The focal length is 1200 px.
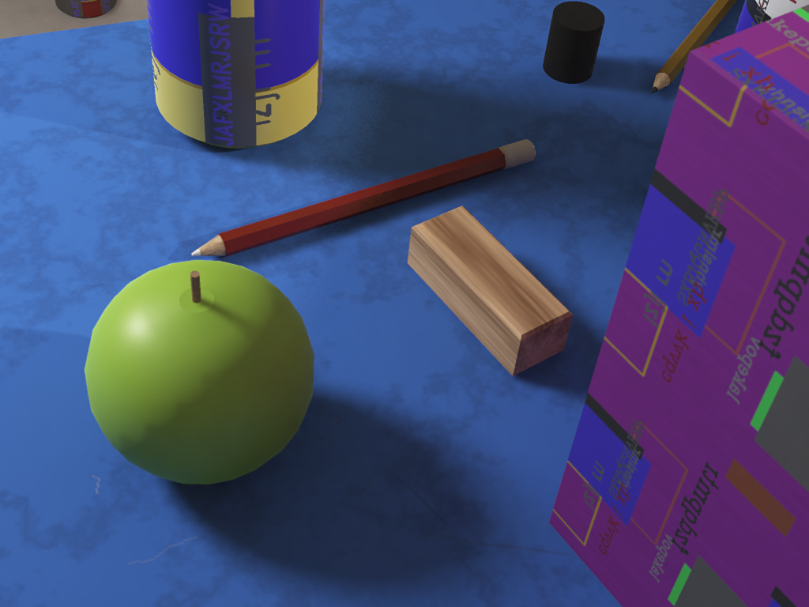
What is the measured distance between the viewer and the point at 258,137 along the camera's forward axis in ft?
1.502

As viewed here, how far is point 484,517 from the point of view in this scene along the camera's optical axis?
0.360 meters

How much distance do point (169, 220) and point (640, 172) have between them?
0.607 feet

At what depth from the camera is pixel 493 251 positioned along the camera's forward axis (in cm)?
41.0

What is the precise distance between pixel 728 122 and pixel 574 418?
170 millimetres

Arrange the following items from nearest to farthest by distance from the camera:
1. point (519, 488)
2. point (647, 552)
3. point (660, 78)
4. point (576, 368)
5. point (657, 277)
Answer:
1. point (657, 277)
2. point (647, 552)
3. point (519, 488)
4. point (576, 368)
5. point (660, 78)

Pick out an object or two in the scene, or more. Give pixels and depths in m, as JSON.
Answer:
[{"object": "block", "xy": [489, 290], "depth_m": 0.397}, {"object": "pencil", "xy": [366, 200], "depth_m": 0.442}]

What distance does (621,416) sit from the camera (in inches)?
12.03

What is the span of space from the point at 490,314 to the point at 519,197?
0.082 meters

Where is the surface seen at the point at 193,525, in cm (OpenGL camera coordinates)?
(-6.2, -6.5, -35.1)

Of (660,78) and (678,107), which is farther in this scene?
(660,78)

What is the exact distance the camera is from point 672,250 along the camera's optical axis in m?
0.264

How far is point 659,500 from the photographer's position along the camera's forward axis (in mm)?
306

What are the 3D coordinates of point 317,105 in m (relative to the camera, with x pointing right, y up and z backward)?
(-0.035, 0.078, -0.474)

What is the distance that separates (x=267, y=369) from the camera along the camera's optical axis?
32.7 cm

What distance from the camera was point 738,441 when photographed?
0.886ft

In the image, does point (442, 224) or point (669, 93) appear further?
point (669, 93)

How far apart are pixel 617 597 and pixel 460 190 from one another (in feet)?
0.586
